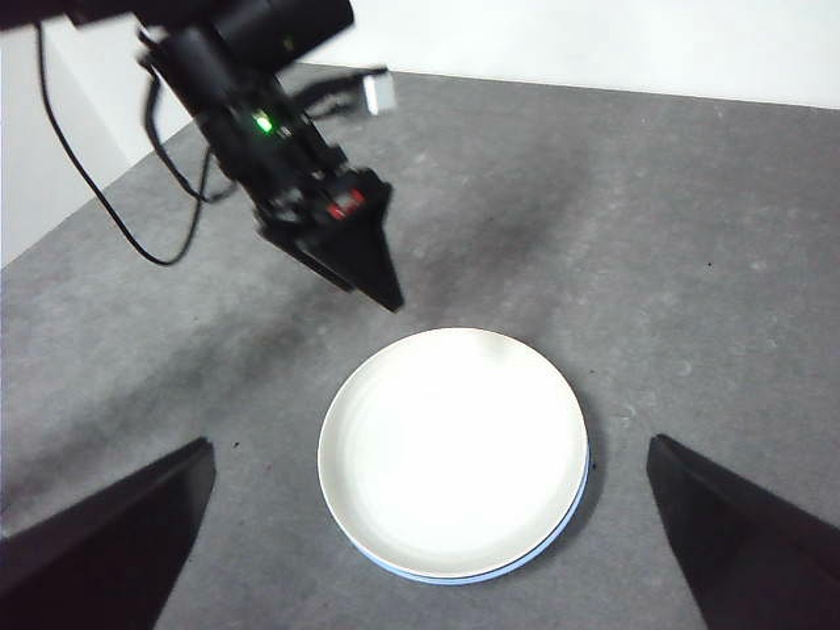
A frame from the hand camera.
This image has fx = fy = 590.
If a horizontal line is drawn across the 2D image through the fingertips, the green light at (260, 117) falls above it.
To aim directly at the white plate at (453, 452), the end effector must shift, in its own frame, down.
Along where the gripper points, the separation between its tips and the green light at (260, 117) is 9in.
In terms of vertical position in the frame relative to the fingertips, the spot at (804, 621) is further down.
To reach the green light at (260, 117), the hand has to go left.
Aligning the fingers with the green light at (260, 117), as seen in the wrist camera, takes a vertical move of 2in up.
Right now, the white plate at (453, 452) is 14in from the gripper tips.
